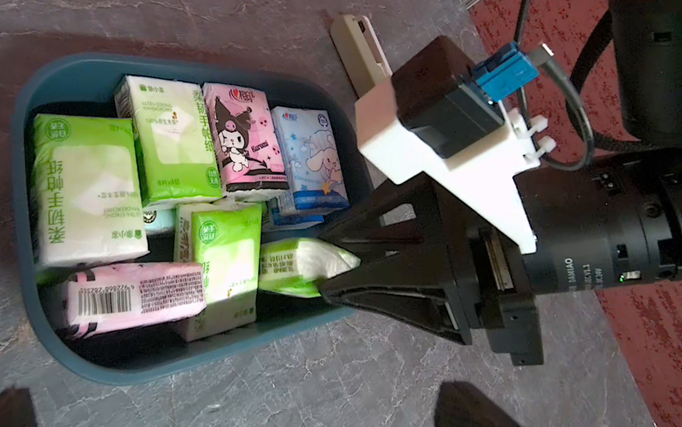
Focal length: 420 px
**Is the surface at (186, 96) nearer the camera than the surface at (461, 59), or is it the reverse?**
surface at (461, 59)

**How far away from the viewer does the surface at (302, 242) sit in cm? Leave out the unit.**
26.1

**Verify: the surface at (478, 163) has smaller depth from the camera than the surface at (134, 16). (yes/no)**
Yes

**How far is the surface at (461, 59) located from the surface at (302, 242) in cm? Leave out the unit.**
13.3

**Need depth of the surface at (238, 313) from the camera. [cm] Leave out the unit.**
26.7

**distance from camera to the surface at (291, 259) in cm? Leave out the unit.**
26.0

**I want to know how far the surface at (134, 16) is from the surface at (186, 96). [cm] Leave out the unit.**
12.0

